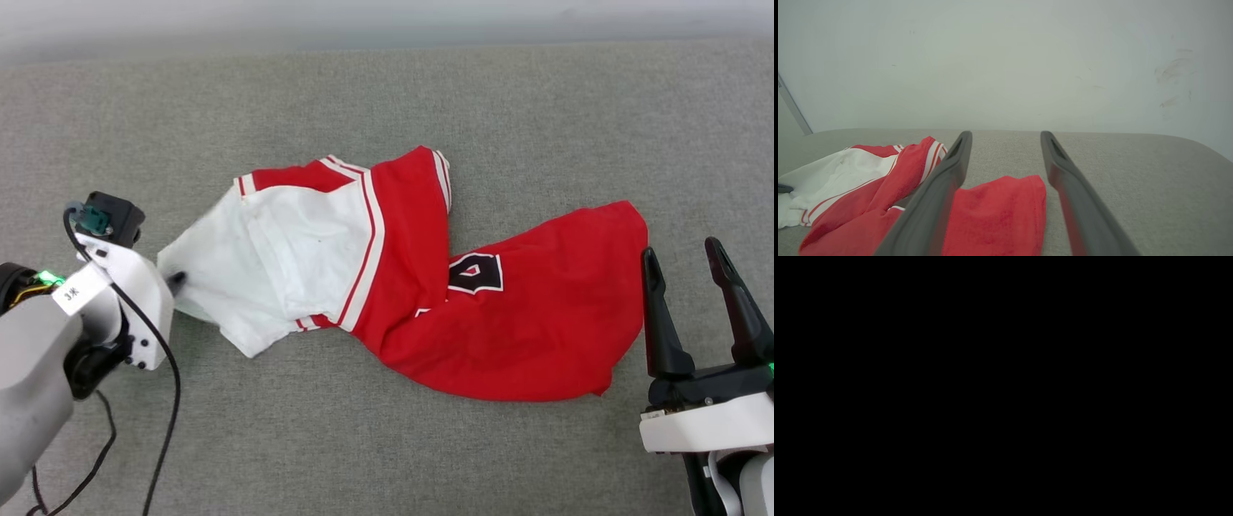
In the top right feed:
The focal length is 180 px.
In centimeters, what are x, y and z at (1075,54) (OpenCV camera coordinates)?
(19.9, -20.1, 47.5)

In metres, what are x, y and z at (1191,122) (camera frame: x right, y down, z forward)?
(0.569, -0.010, 0.495)

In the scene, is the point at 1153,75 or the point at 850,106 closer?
the point at 1153,75

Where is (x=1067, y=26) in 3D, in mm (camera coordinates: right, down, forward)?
(166, -265, 450)

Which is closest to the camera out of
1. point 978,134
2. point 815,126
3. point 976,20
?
point 978,134

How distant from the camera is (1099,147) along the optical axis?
13.34 inches

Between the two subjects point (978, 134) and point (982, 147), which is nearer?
point (982, 147)

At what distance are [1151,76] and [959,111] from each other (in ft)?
1.94

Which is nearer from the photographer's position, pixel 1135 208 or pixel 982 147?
pixel 1135 208

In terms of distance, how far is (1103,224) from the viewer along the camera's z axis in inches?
2.22

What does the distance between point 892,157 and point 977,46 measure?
37.7 cm

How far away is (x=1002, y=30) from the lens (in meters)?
0.48

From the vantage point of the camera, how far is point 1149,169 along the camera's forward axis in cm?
27.5

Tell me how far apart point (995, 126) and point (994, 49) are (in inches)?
9.99

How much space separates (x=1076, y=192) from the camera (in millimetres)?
68

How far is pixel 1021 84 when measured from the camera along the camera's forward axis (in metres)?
0.54

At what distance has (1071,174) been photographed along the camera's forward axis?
7.6cm

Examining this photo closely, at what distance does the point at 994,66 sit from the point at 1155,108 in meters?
0.49

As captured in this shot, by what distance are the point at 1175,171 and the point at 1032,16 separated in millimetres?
458

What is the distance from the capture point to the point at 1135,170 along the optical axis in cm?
27.4

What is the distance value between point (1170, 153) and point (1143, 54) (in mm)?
282

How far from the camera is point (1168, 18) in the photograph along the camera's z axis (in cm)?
40.0

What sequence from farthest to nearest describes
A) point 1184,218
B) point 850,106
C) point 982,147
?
point 850,106 > point 982,147 > point 1184,218
